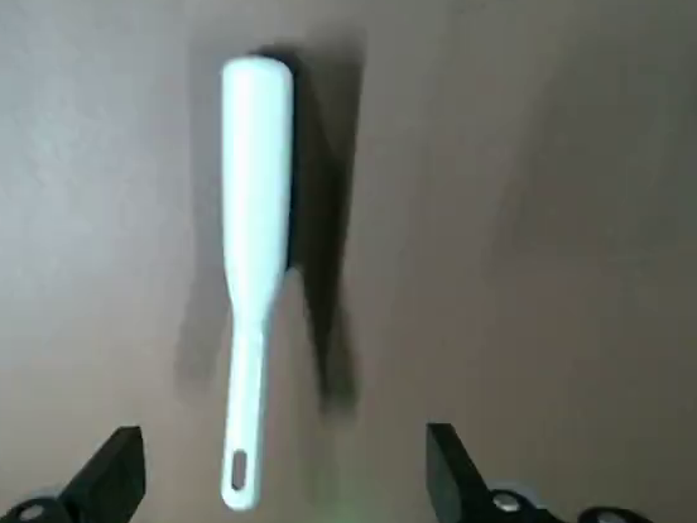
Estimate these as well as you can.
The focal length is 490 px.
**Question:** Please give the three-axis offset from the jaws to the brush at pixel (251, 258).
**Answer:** Left by 3.0 centimeters, up by 3.9 centimeters and forward by 14.2 centimeters.

